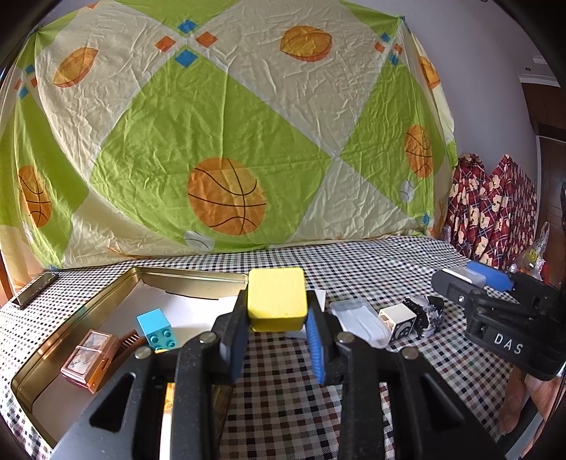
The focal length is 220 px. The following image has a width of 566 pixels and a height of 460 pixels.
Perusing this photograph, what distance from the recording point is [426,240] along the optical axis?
48.7 cm

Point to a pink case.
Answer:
(88, 357)

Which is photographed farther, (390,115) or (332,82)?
(390,115)

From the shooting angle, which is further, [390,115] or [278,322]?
[390,115]

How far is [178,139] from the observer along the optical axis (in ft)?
1.13

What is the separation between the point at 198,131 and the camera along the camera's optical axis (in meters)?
0.35

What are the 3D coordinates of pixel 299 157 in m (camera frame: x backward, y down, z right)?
(-0.422, -0.174, 0.046)

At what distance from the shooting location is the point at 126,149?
1.047 ft

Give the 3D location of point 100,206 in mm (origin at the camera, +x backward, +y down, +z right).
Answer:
(-352, -78, -383)

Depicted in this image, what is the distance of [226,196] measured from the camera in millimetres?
408

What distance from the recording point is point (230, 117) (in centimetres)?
36.0

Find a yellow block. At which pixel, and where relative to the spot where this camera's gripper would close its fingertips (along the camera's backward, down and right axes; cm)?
(277,299), offset (2.7, -0.6, 0.0)

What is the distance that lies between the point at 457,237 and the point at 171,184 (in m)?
0.88

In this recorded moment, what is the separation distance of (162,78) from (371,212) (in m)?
0.57

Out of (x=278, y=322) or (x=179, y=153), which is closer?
(x=278, y=322)

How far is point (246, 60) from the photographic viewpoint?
326 mm

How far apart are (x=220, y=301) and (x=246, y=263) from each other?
141mm

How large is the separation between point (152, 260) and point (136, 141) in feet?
0.85

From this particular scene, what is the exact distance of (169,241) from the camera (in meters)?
0.43
